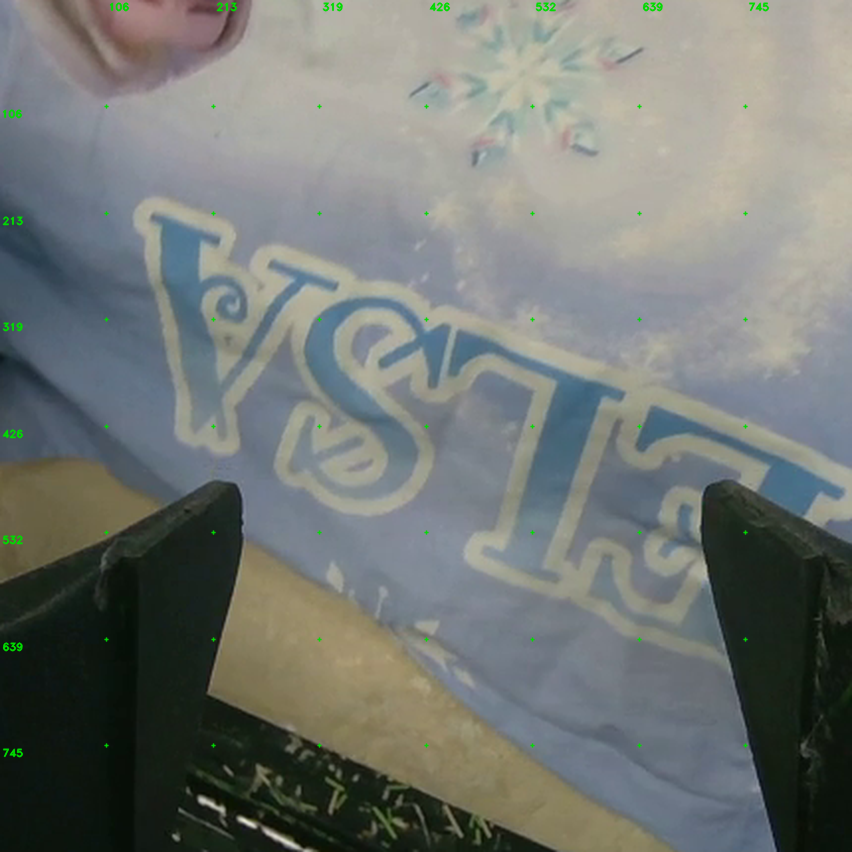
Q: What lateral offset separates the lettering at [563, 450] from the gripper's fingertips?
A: Right by 27mm
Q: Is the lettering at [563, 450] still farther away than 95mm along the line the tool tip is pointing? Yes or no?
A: No
